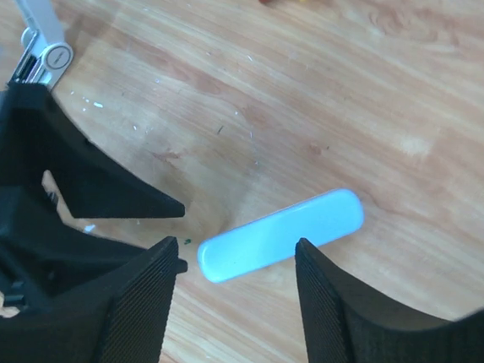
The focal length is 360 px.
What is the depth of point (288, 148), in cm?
26.0
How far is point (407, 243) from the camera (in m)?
0.24
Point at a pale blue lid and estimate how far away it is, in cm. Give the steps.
Position in the image: (321, 219)
Edge pixels: (200, 267), (360, 204)
Size in pixels = sqrt((360 - 200)**2 + (267 - 204)**2) = 172 px
True size ~ 10.4 cm
Distance from the camera = focal length * true size / size in pixels = 360 * 10.4 / 172 = 21.8 cm
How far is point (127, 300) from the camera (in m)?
0.09
